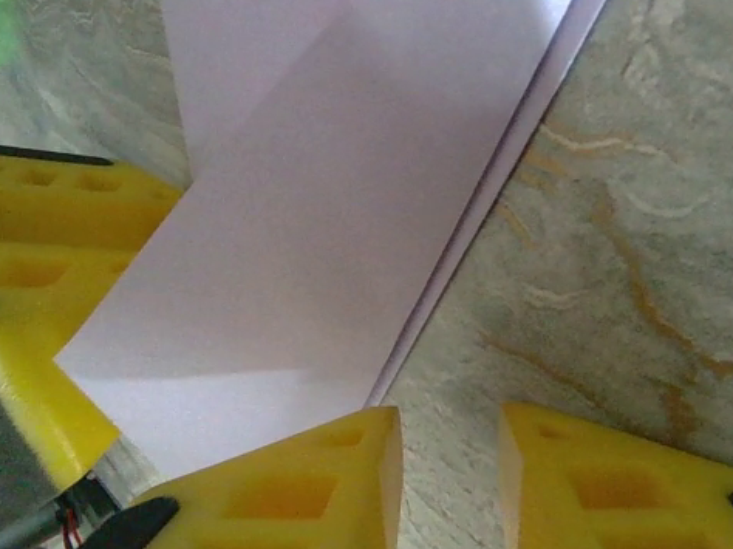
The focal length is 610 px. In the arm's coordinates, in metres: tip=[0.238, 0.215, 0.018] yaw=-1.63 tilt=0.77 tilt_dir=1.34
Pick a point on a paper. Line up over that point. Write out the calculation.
Paper: at (249, 327)
Going straight down, the gripper lands at: (477, 413)
Error right in the picture: about -0.036 m
Error up in the picture: about 0.010 m
Picture right, in the arm's axes = (cos(yaw), sin(yaw)) = (cos(-1.63), sin(-1.63)) = (-0.059, -0.998)
Picture up, in the arm's axes = (-sin(yaw), cos(yaw)) = (0.998, -0.059)
Move = error right * picture right + error up * picture up = -0.036 * (-0.059, -0.998) + 0.010 * (0.998, -0.059) = (0.012, 0.035) m
New position = tip + move = (0.238, 0.215) + (0.012, 0.035) = (0.250, 0.250) m
Distance to move = sqrt(0.012^2 + 0.035^2) = 0.037 m
Lined up to begin with (within 0.02 m)? 0.037 >= 0.02, so no
